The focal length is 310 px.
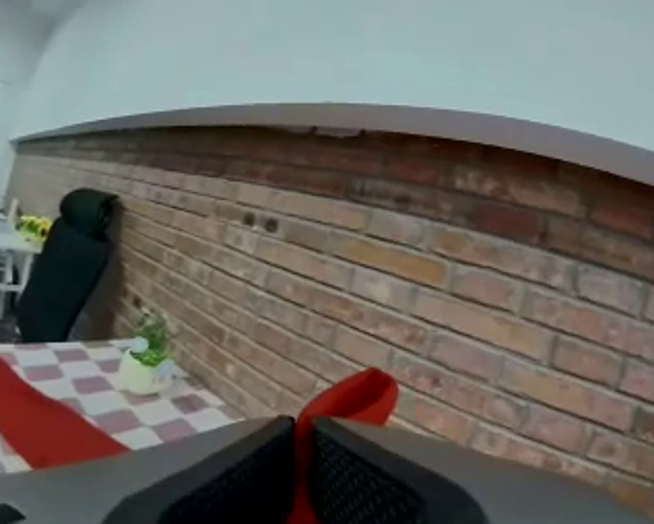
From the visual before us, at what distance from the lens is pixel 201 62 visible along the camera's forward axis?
69.2 cm

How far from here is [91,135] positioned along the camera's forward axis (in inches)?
51.97

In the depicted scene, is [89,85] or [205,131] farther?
[89,85]

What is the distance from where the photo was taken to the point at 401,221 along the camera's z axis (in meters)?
0.565

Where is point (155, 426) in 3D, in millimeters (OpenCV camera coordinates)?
(-330, 321, 513)

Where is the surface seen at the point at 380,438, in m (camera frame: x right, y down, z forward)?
(0.017, 0.055, 0.090)

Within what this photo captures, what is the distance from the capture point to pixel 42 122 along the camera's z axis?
5.070 ft

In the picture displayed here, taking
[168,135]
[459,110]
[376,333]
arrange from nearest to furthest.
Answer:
[459,110] → [376,333] → [168,135]

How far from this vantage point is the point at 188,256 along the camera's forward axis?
0.813 m

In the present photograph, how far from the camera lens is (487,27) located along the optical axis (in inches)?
15.39

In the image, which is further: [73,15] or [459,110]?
[73,15]

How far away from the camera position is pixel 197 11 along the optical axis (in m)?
0.759

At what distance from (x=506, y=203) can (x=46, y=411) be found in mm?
878

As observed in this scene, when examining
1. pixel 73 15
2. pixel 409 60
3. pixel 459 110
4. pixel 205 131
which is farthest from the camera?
pixel 73 15

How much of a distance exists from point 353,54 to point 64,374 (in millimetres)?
869

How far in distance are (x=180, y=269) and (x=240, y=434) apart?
2.718 ft

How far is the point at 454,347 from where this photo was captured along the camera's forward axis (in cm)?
49.5

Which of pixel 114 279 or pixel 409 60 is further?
pixel 114 279

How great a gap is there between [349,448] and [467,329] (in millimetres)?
469

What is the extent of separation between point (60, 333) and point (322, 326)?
0.912 meters

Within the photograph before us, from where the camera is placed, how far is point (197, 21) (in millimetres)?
745

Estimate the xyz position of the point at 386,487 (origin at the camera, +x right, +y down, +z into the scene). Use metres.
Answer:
(0.016, 0.057, 0.069)

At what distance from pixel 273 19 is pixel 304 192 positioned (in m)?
0.410
